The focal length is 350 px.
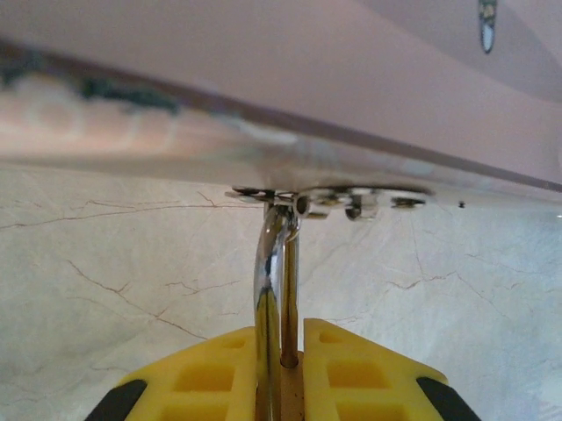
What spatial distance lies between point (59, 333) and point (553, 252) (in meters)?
0.393

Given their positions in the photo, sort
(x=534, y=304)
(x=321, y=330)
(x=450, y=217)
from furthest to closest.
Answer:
(x=534, y=304), (x=450, y=217), (x=321, y=330)

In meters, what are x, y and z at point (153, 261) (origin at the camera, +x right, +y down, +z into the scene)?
(-0.038, 0.015, 0.106)

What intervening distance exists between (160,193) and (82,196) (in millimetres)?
21

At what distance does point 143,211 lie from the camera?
104 millimetres

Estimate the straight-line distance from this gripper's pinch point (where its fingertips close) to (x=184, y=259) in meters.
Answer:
0.041

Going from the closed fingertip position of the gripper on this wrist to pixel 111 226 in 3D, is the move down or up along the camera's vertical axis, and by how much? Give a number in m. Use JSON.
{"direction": "up", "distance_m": 0.031}

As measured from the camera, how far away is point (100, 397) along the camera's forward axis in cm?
9.9

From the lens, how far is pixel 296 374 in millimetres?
71

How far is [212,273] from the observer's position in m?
0.118

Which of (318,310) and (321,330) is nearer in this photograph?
(321,330)

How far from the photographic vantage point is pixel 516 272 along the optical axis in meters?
0.271

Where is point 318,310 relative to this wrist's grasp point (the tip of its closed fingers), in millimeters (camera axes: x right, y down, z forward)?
(17, 7, 54)

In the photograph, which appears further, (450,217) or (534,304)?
(534,304)

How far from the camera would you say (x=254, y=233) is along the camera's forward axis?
127mm

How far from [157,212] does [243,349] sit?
53 mm

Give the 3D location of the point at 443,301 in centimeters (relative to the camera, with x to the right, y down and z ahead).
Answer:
(10.2, 5.4, 20.7)

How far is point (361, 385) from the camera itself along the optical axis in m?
0.070

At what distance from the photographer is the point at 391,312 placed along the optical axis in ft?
0.582

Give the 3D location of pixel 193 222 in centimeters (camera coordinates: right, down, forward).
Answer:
(-2.7, 0.4, 11.3)

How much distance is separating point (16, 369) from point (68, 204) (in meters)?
0.044

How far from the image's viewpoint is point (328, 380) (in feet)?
0.206

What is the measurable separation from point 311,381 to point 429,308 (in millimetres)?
160

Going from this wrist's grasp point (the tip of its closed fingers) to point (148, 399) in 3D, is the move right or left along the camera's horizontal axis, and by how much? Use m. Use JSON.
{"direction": "left", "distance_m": 0.022}

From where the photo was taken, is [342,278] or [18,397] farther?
[342,278]

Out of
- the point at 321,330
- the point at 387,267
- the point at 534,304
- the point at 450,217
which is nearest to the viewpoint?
the point at 321,330
